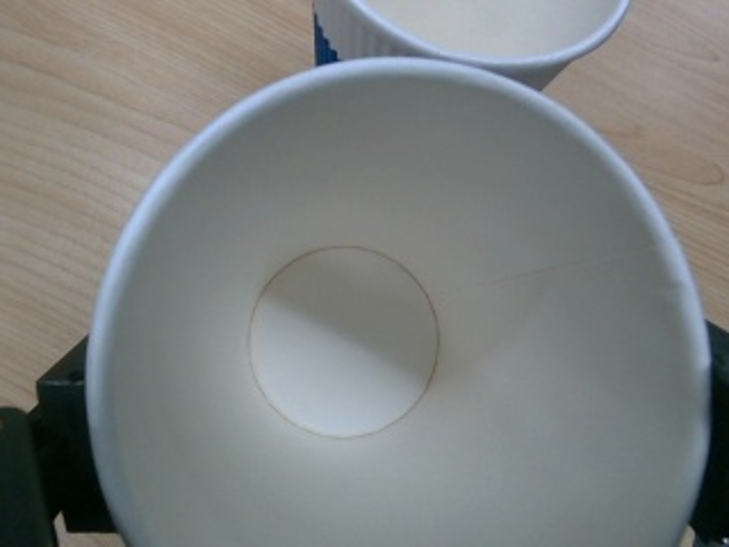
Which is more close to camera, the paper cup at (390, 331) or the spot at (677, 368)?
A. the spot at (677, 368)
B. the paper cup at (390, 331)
A

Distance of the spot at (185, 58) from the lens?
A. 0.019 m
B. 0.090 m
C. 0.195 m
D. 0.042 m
C

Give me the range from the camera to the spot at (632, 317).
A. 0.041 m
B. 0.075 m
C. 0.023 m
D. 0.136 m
B

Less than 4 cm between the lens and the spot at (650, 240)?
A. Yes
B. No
B

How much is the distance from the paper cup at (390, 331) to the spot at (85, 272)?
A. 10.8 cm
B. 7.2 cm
A

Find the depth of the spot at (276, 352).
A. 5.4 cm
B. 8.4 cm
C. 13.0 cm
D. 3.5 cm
C

